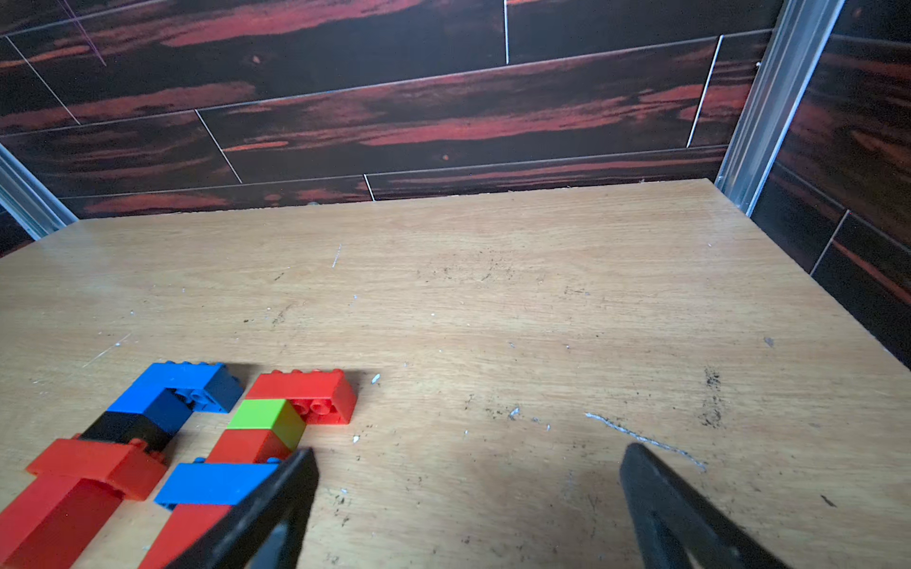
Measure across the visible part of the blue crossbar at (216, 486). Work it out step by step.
Physical size ≈ 2.2 cm
Edges: (214, 463), (218, 504)
Apparent size = √((218 - 214)² + (504 - 463)²) = 41 px
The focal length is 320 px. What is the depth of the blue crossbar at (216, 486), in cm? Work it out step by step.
Depth = focal length × physical size / apparent size = 320 × 2.2 / 41 = 17.2 cm
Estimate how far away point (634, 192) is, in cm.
41.3
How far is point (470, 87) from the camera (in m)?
0.394
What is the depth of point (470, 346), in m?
0.259
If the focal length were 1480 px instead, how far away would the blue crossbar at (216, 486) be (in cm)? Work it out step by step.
Depth = focal length × physical size / apparent size = 1480 × 2.2 / 41 = 79.4 cm
